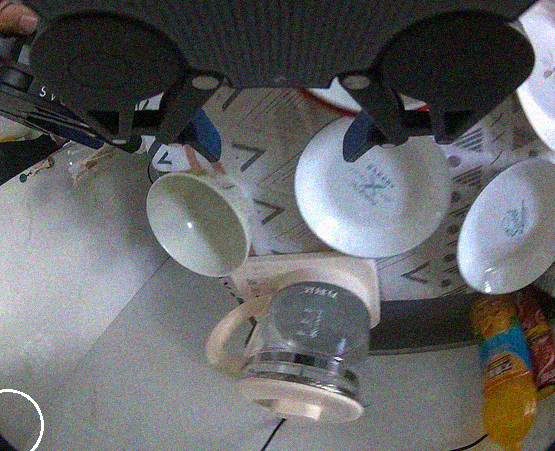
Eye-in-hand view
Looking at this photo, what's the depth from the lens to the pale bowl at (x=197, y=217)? approximately 0.391m
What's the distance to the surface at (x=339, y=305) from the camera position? approximately 0.296m
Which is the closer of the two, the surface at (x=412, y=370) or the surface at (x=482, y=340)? the surface at (x=482, y=340)
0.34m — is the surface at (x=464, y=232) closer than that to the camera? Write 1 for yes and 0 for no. 1
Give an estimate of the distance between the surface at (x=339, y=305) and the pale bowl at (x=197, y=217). approximately 0.247m
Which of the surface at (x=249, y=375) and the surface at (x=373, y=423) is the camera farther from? the surface at (x=373, y=423)
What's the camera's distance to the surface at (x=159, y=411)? approximately 0.389m
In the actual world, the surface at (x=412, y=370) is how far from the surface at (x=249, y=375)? approximately 0.292m
